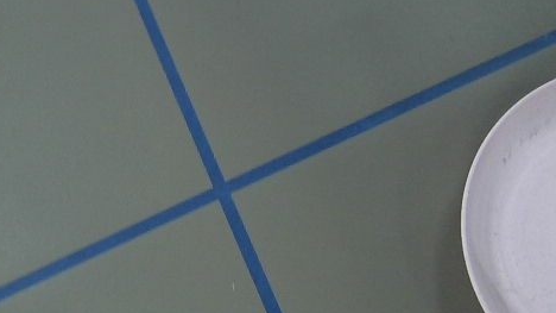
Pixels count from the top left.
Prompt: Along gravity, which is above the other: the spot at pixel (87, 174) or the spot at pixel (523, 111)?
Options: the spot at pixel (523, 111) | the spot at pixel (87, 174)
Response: the spot at pixel (523, 111)

